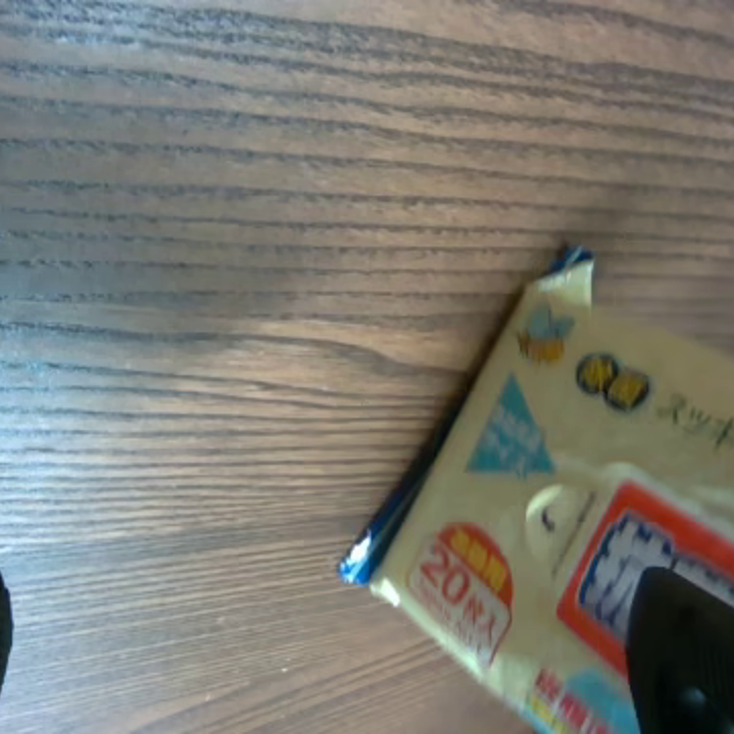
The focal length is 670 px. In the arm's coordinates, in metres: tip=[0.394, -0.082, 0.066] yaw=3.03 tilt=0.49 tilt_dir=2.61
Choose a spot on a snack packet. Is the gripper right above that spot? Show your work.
Snack packet: at (633, 457)
Where the gripper would land: (156, 332)
Error right in the picture: about 0.108 m
Error up in the picture: about -0.039 m
Picture right, in the arm's axes = (cos(yaw), sin(yaw)) = (cos(3.03), sin(3.03)) = (-0.994, 0.111)
Picture up, in the arm's axes = (-sin(yaw), cos(yaw)) = (-0.111, -0.994)
Move = error right * picture right + error up * picture up = 0.108 * (-0.994, 0.111) + (-0.039) * (-0.111, -0.994) = (-0.103, 0.051) m
New position = tip + move = (0.394, -0.082) + (-0.103, 0.051) = (0.291, -0.031) m
Distance to move = sqrt((-0.103)^2 + 0.051^2) = 0.115 m
Lined up (within 0.02 m)? 0.115 >= 0.02, so no
